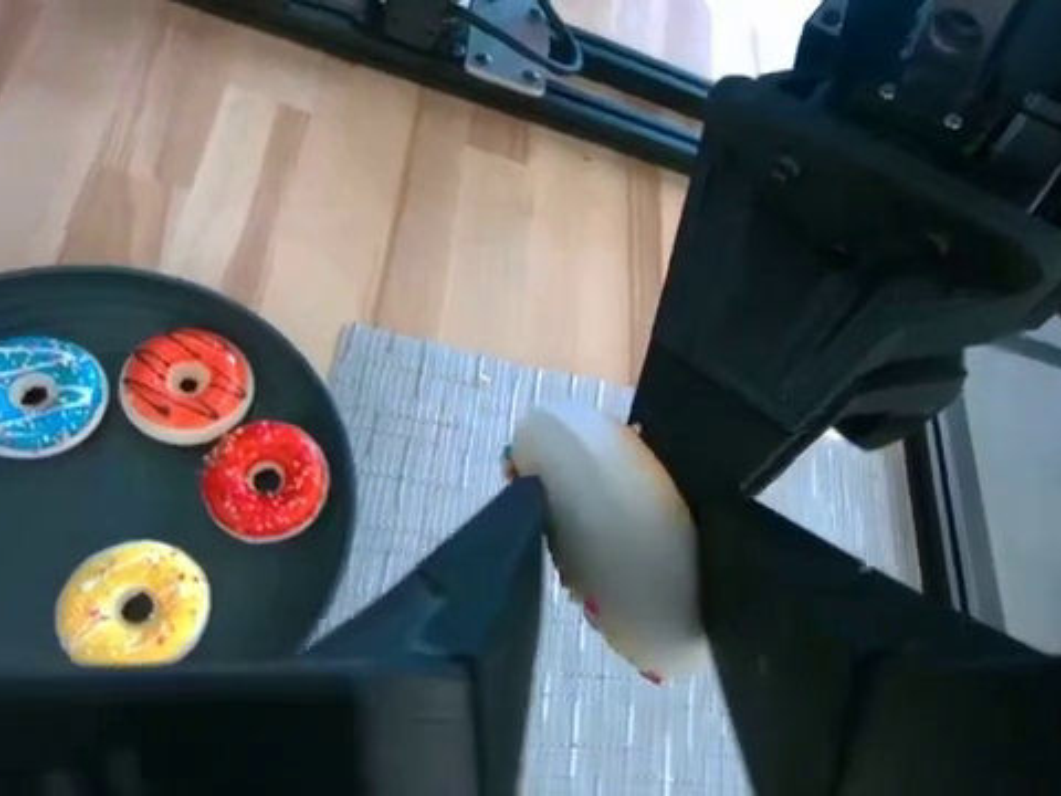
### Determine the physical width of the red donut seen at (264,467). (in inches) Round it.
The width of the red donut seen at (264,467) is 2 in.

### For a 2 in opening, is the small white donut seen at (622,520) narrow enough? True or false?
true

